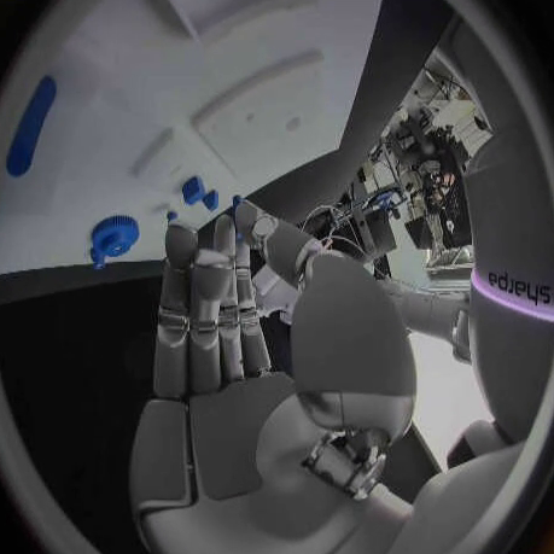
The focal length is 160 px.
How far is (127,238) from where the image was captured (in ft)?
0.469

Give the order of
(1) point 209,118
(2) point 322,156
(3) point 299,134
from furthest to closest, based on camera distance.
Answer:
1. (2) point 322,156
2. (3) point 299,134
3. (1) point 209,118

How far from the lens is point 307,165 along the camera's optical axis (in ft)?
0.834

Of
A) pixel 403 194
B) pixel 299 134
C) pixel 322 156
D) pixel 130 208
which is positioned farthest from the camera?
pixel 403 194

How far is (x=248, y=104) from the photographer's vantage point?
0.333 ft

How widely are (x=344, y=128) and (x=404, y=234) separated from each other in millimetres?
3798

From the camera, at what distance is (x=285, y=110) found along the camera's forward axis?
0.123 metres

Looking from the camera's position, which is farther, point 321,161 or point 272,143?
point 321,161

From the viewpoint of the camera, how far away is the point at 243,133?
130 mm

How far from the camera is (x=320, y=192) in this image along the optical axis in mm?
413

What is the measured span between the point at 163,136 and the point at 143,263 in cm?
27.3

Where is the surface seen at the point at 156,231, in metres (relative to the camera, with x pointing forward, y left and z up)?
(0.199, 0.181, 0.056)

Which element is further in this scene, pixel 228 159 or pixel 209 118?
pixel 228 159

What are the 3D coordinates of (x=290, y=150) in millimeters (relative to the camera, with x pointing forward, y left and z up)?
(188, -18, 133)

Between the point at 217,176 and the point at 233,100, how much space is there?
0.294 ft

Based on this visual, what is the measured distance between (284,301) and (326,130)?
233 mm

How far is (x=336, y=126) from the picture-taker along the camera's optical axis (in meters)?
0.170

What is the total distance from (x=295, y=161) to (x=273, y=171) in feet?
0.116

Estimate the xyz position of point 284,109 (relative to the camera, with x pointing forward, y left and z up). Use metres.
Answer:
(0.121, -0.008, 0.125)

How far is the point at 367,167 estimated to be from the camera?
42.15 inches

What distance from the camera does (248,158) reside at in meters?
0.170

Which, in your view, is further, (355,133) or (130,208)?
(355,133)

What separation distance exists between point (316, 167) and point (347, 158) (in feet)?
0.234
